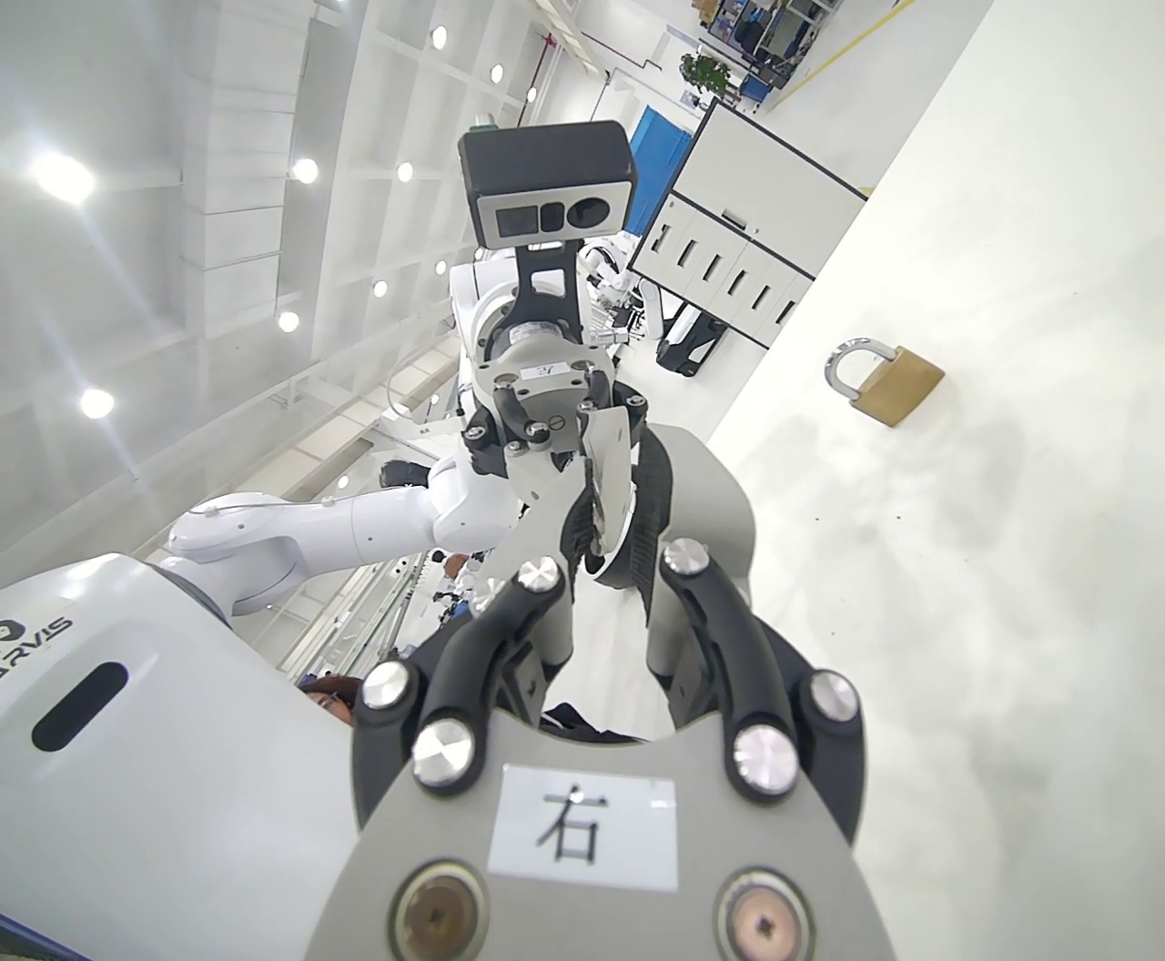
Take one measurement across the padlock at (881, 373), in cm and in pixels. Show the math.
Actual size ≈ 4.2 cm
Opposite edges: (860, 409), (898, 347)
Size in pixels = √((898 − 860)² + (409 − 347)²) = 73 px
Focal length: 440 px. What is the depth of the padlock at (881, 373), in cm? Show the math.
Depth = focal length × actual size / size in pixels = 440 × 4.2 / 73 = 25.3 cm
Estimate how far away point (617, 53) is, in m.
5.349
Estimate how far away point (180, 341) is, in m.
3.116
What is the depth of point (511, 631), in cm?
7.3
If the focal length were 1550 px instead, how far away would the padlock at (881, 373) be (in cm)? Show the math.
Depth = focal length × actual size / size in pixels = 1550 × 4.2 / 73 = 89.2 cm
